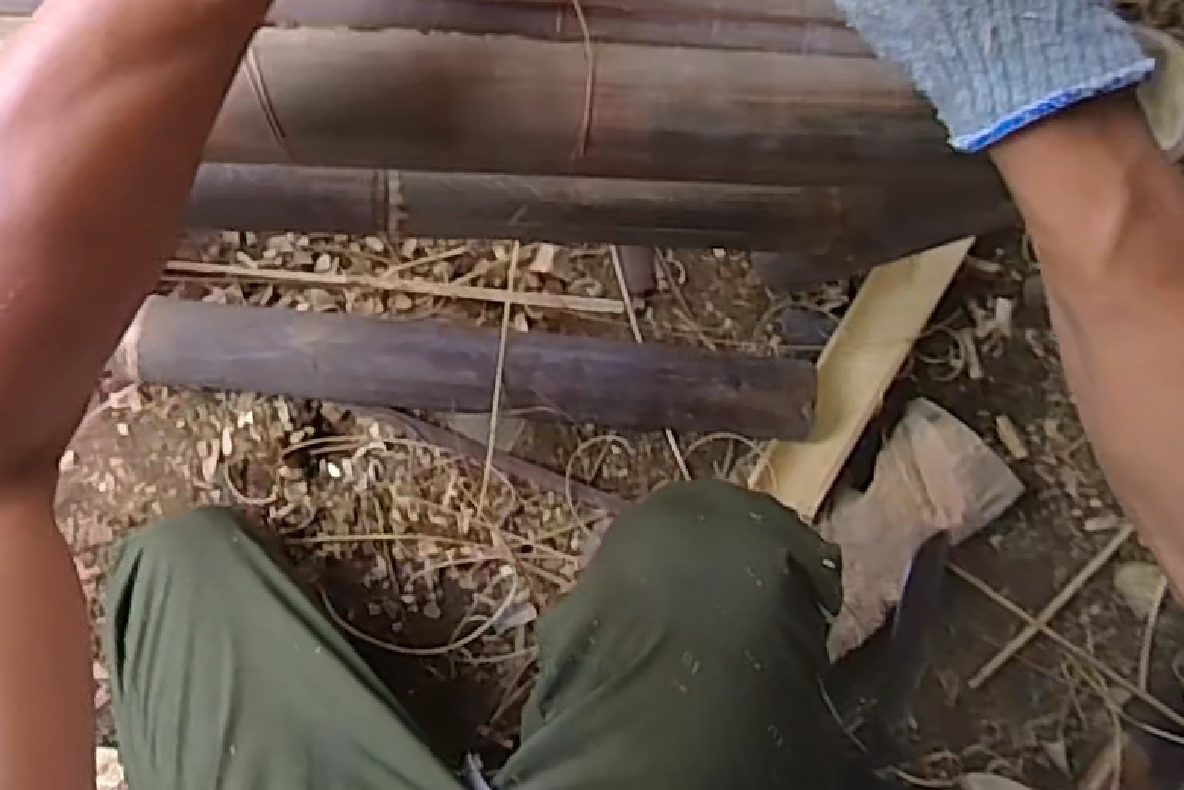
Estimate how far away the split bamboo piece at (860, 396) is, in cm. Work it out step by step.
Opposite edges: (960, 240), (801, 516)
Actual span ≈ 27.3 cm
Span in pixels = sqrt((960 - 801)^2 + (516 - 240)^2) = 319 px
Focal length ≈ 900 px
Distance from the camera = focal length * actual span / span in pixels = 900 * 27.3 / 319 = 77.0 cm
